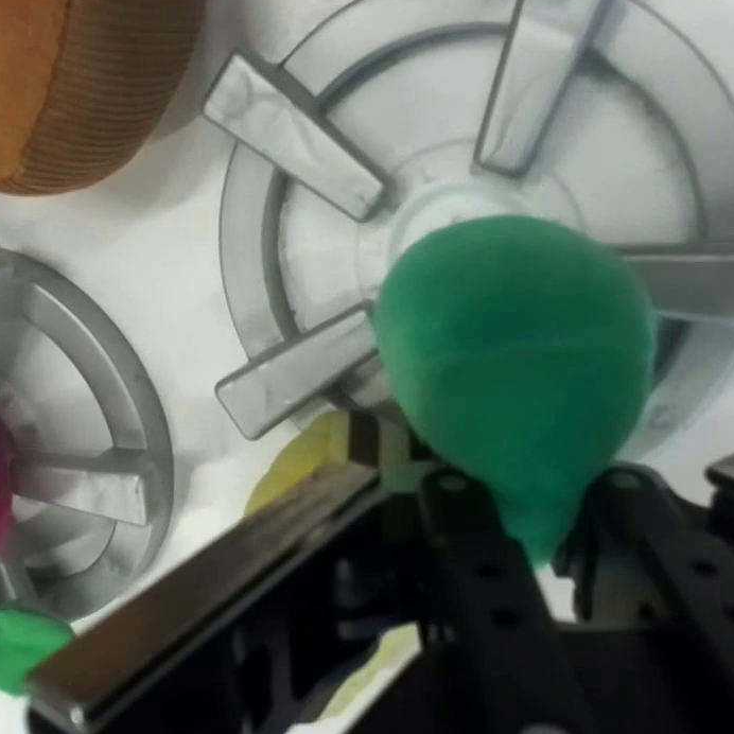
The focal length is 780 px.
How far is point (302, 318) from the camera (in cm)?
22.5
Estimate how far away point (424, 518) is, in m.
0.111
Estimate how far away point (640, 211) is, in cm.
18.2
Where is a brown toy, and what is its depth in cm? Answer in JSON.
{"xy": [21, 77], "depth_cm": 16.2}
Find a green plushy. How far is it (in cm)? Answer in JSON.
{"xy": [512, 311], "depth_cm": 13.7}
